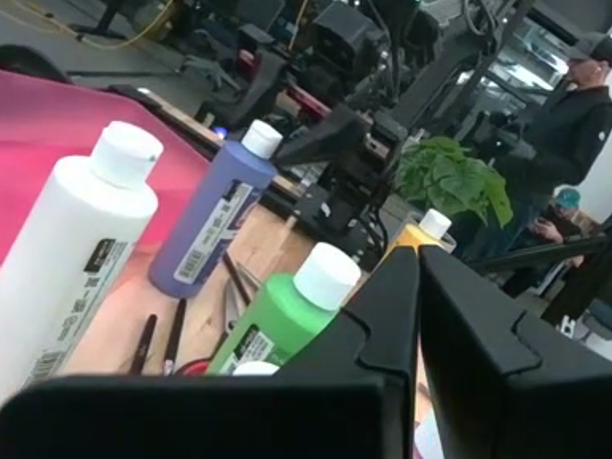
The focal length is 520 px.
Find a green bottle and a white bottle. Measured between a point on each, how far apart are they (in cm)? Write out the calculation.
Green bottle: at (294, 308), depth ≈ 24.7 cm
White bottle: at (94, 206), depth ≈ 23.2 cm
Difference across the image ≈ 10.1 cm
Depth difference = 24.7 - 23.2 = 1.5 cm
Distance = √(difference across the image² + depth difference²) = √(10.1² + 1.5²) = 10.2 cm
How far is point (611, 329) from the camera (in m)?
3.491
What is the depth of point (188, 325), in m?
0.419
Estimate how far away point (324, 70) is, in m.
0.474
